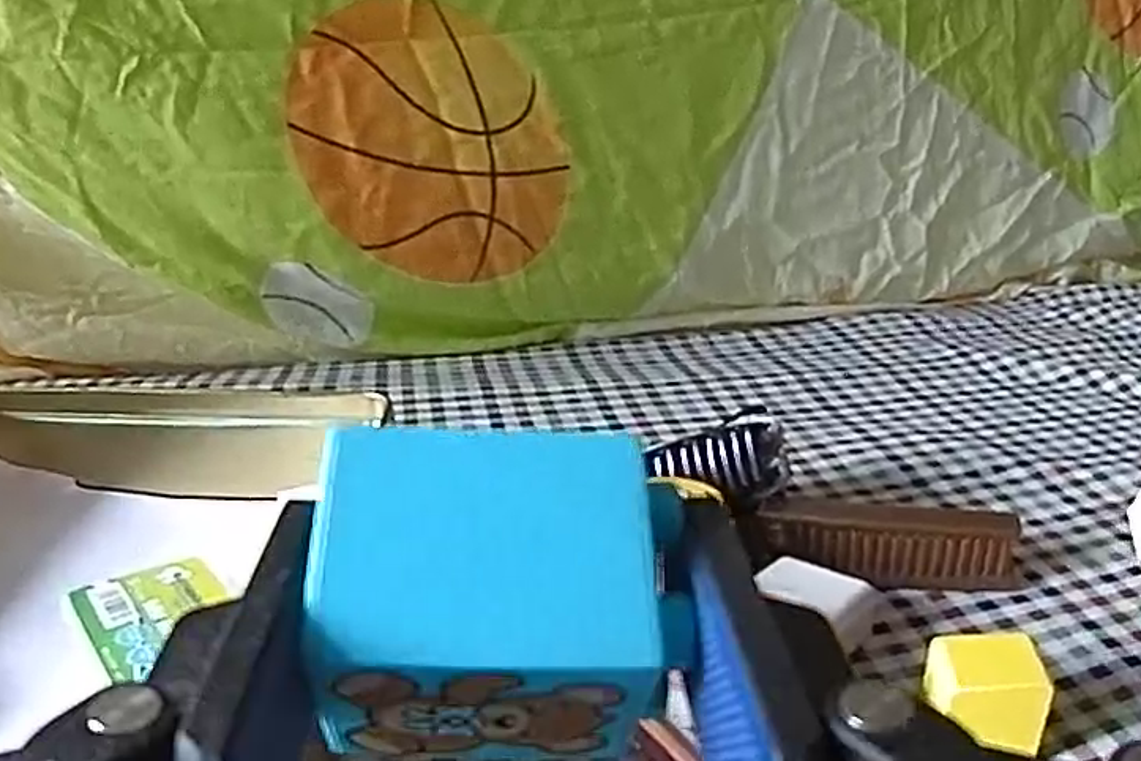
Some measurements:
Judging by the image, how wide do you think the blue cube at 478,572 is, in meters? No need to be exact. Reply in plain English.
Side to side, the width of the blue cube at 478,572 is about 0.04m.

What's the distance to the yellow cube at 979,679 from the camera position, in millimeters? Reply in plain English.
The range from the camera to the yellow cube at 979,679 is 196mm.

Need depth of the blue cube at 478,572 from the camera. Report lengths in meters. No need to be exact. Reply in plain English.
From the lens, the blue cube at 478,572 is about 0.10m away.

